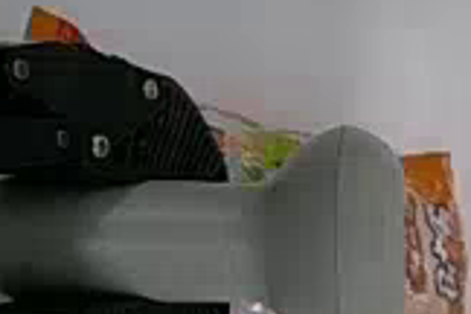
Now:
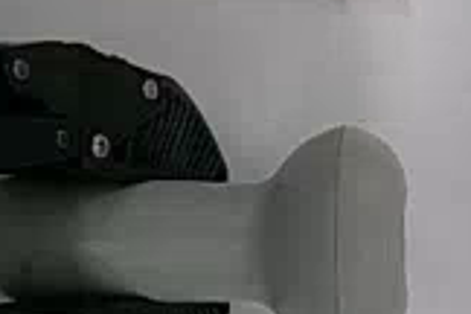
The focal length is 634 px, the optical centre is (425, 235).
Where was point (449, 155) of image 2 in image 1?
out of view
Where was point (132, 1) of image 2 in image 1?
out of view
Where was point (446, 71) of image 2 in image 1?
out of view
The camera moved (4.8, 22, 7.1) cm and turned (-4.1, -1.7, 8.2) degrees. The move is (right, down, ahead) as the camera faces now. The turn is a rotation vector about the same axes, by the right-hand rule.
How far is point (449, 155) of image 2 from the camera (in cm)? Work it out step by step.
Match in image 1: out of view, so can't triangulate
Depth by eye ~ 30.0 cm
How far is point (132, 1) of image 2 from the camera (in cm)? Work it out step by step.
Match in image 1: out of view, so can't triangulate
Depth by eye ~ 23.0 cm
